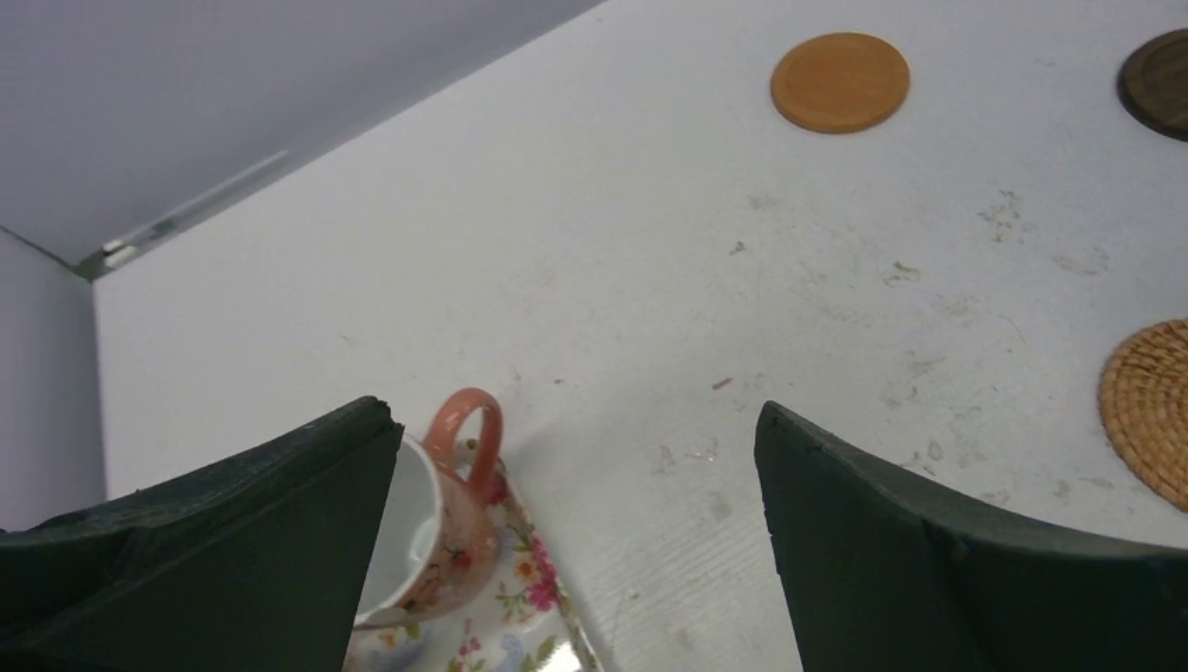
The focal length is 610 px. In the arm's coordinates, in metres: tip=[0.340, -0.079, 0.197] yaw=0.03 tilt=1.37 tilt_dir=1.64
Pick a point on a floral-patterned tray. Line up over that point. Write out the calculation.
Floral-patterned tray: pixel (513, 633)
Spot straight below the gripper: (659, 542)
Error right in the image ~ -0.076 m
Error up in the image ~ -0.044 m
Image right, in the arm's axes = (cos(yaw), sin(yaw)) = (cos(0.03), sin(0.03)) = (1.000, 0.030)
Image up, in the arm's axes = (-sin(yaw), cos(yaw)) = (-0.030, 1.000)
Move = error right * image right + error up * image up = -0.076 * (1.000, 0.030) + (-0.044) * (-0.030, 1.000) = (-0.075, -0.046) m
Target = tip + move = (0.340, -0.079) + (-0.075, -0.046) = (0.265, -0.125) m
Length of the move = sqrt((-0.075)**2 + (-0.046)**2) = 0.088 m
Lined up before moving (within 0.02 m)? 0.088 >= 0.02, so no
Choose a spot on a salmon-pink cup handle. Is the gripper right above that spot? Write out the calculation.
Salmon-pink cup handle: pixel (468, 399)
Spot straight below the gripper: (659, 542)
Error right in the image ~ -0.077 m
Error up in the image ~ 0.053 m
Image right, in the arm's axes = (cos(yaw), sin(yaw)) = (cos(0.03), sin(0.03)) = (1.000, 0.030)
Image up, in the arm's axes = (-sin(yaw), cos(yaw)) = (-0.030, 1.000)
Move = error right * image right + error up * image up = -0.077 * (1.000, 0.030) + 0.053 * (-0.030, 1.000) = (-0.079, 0.051) m
Target = tip + move = (0.340, -0.079) + (-0.079, 0.051) = (0.261, -0.028) m
Length of the move = sqrt((-0.079)**2 + 0.051**2) = 0.094 m
Lined up (within 0.02 m)? 0.094 >= 0.02, so no
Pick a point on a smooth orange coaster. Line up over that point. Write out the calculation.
Smooth orange coaster: pixel (839, 77)
Spot straight below the gripper: (659, 542)
Error right in the image ~ 0.141 m
Error up in the image ~ 0.302 m
Image right, in the arm's axes = (cos(yaw), sin(yaw)) = (cos(0.03), sin(0.03)) = (1.000, 0.030)
Image up, in the arm's axes = (-sin(yaw), cos(yaw)) = (-0.030, 1.000)
Move = error right * image right + error up * image up = 0.141 * (1.000, 0.030) + 0.302 * (-0.030, 1.000) = (0.132, 0.306) m
Target = tip + move = (0.340, -0.079) + (0.132, 0.306) = (0.472, 0.227) m
Length of the move = sqrt(0.132**2 + 0.306**2) = 0.333 m
Lined up before moving (within 0.02 m)? 0.333 >= 0.02, so no
